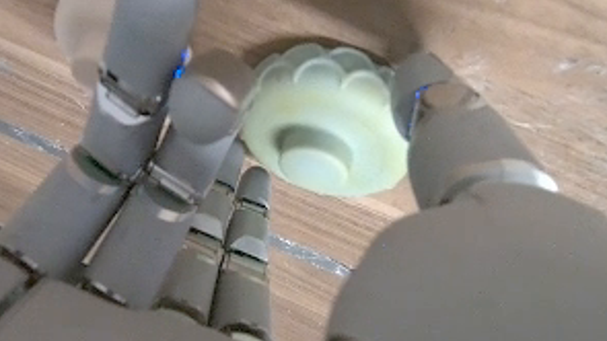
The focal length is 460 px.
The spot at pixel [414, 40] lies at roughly 142 mm from the camera.
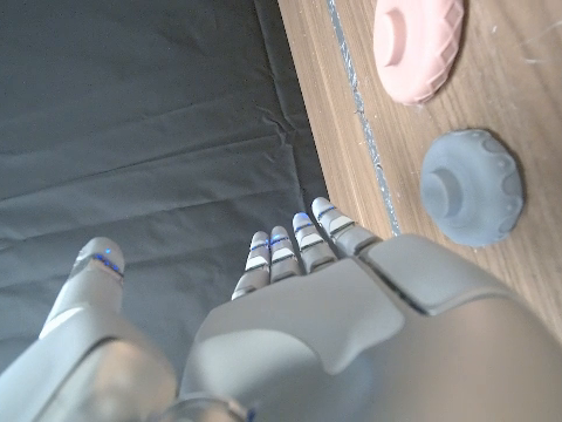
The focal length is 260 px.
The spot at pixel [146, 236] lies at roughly 506 mm from the camera.
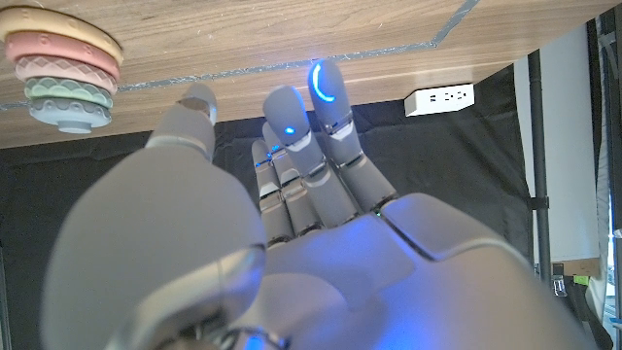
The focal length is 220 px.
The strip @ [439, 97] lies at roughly 529 mm from the camera.
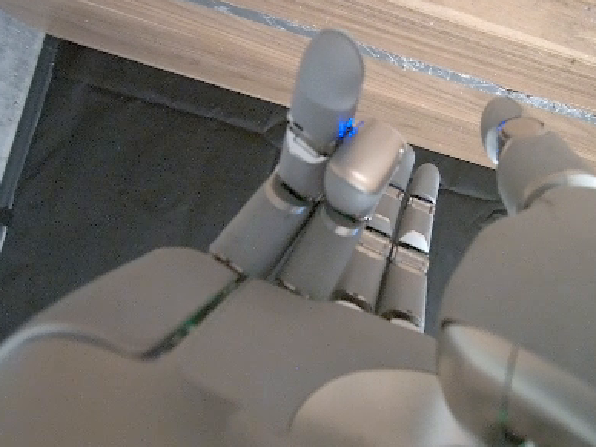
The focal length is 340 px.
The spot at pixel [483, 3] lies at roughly 186 mm from the camera.
